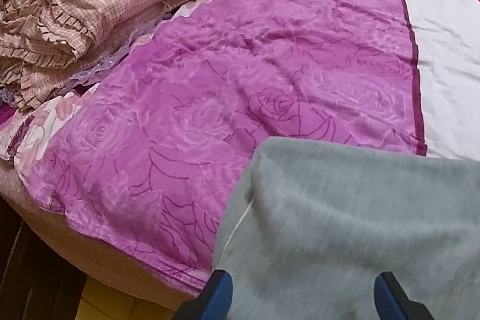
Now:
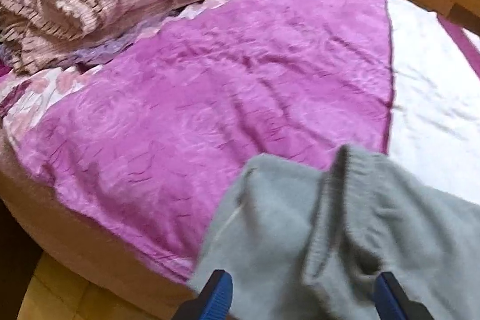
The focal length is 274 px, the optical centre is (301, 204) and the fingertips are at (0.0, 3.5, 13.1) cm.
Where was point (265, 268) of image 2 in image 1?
[285, 273]
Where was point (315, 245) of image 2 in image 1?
[337, 238]
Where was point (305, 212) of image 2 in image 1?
[328, 198]
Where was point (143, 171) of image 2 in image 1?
[143, 182]
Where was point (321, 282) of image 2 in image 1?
[346, 282]
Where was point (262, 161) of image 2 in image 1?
[271, 147]
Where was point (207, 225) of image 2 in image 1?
[216, 231]
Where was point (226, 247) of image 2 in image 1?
[239, 253]
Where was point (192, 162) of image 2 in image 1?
[196, 161]
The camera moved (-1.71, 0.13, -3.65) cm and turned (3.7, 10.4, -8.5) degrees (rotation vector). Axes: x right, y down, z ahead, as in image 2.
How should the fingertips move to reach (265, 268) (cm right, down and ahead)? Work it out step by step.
Match in image 1: (285, 273)
Lens distortion: small
With the camera's turn undone = (285, 273) rotated by (-3.7, -10.4, 8.5) degrees = (221, 288)
Shift in x = 221 − 265 = -44 px
Pixels from centre = 221 − 301 = -80 px
Depth = (focal length × move right − pixels from centre × move ahead) / shift = (274 × (-1.71) − (-80) × (-3.65)) / (-44) = (-468.54 − 292) / (-44) = -760.54 / (-44) = 17.3 cm
Right of the camera ≈ -2.3 cm
Down from the camera ≈ 4.2 cm
Offset = (right, down, depth) − fingertips = (-2.3, 4.2, 17.3) − (0.0, 3.5, 13.1) = (-2.3, 0.7, 4.2) cm
Between the fingers? no
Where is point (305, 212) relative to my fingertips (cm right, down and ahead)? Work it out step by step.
Match in image 1: (328, 198)
Lens distortion: small
With the camera's turn undone = (328, 198) rotated by (-3.7, -10.4, 8.5) degrees = (278, 216)
Shift in x = 278 − 305 = -27 px
Pixels from centre = 278 − 301 = -23 px
Depth = (focal length × move right − pixels from centre × move ahead) / shift = (274 × (-1.71) − (-23) × (-3.65)) / (-27) = (-468.54 − 83.95) / (-27) = -552.49 / (-27) = 20.5 cm
Right of the camera = (x − centre x) × depth / focal length = (305 − 301) × 20.5 / 274 = 0.3 cm
Down from the camera = (y − centre y) × depth / focal length = (212 − 204) × 20.5 / 274 = 0.6 cm
Offset = (right, down, depth) − fingertips = (0.3, 0.6, 20.5) − (0.0, 3.5, 13.1) = (0.3, -2.9, 7.4) cm
Between the fingers? no
